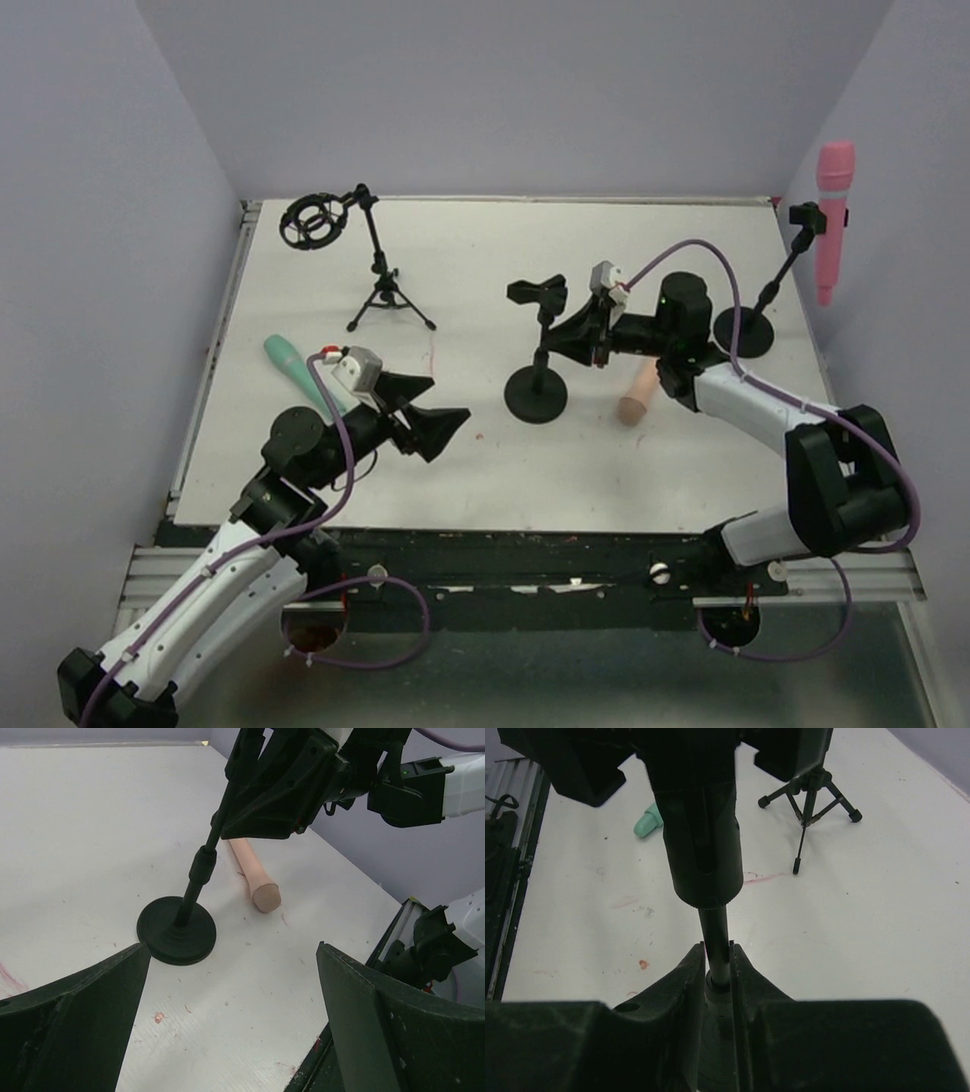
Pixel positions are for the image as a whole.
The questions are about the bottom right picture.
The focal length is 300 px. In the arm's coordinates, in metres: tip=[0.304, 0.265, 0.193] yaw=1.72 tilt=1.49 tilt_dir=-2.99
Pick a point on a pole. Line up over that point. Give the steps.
Pole: at (714, 933)
Where the gripper would land: (717, 950)
Offset right in the image: about -0.001 m
Offset up in the image: about -0.005 m (measured in the arm's xy plane; from this camera angle, the point appears above the landing spot)
Image right, in the arm's axes = (cos(yaw), sin(yaw)) = (cos(1.72), sin(1.72)) = (-0.149, 0.989)
Image up, in the arm's axes = (-sin(yaw), cos(yaw)) = (-0.989, -0.149)
Move = offset right * image right + offset up * image up = -0.001 * (-0.149, 0.989) + (-0.005) * (-0.989, -0.149) = (0.005, 0.000) m
Target = tip + move = (0.304, 0.265) + (0.005, 0.000) = (0.309, 0.265) m
Length of the move = sqrt(0.005^2 + 0.000^2) = 0.005 m
Lined up before the move (within 0.02 m)? 0.005 < 0.02, so yes
